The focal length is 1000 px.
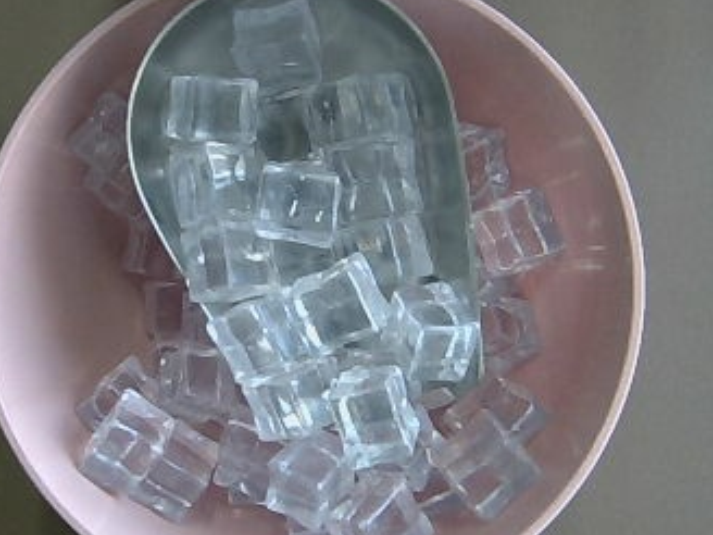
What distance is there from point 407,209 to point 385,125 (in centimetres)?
2.7

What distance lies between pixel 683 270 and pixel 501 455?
13.3 cm

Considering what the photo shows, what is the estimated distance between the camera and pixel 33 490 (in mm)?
381

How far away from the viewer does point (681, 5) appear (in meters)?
0.416

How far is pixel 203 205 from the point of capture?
0.307 metres

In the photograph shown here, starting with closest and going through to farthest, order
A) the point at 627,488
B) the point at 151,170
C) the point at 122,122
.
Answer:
the point at 151,170 → the point at 122,122 → the point at 627,488

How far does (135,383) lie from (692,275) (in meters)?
0.218

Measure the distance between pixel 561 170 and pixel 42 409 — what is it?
0.600ft

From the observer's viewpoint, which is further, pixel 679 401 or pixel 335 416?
pixel 679 401

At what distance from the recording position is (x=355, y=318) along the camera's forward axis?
0.304 metres

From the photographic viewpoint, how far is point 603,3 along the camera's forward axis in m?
0.415

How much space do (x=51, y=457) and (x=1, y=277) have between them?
58mm

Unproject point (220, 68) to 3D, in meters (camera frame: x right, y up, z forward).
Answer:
(-0.042, 0.061, 0.306)

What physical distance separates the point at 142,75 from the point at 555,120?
127 millimetres

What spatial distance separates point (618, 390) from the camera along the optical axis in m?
0.298

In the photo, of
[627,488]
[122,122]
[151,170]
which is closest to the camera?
[151,170]

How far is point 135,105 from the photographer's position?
0.293m

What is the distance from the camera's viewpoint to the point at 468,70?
331mm

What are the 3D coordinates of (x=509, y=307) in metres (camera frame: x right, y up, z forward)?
(0.052, -0.014, 0.354)

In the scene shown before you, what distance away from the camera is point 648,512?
15.63 inches

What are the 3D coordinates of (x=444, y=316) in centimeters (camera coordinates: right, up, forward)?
(2.6, -1.5, 30.4)

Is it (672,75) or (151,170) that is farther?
(672,75)
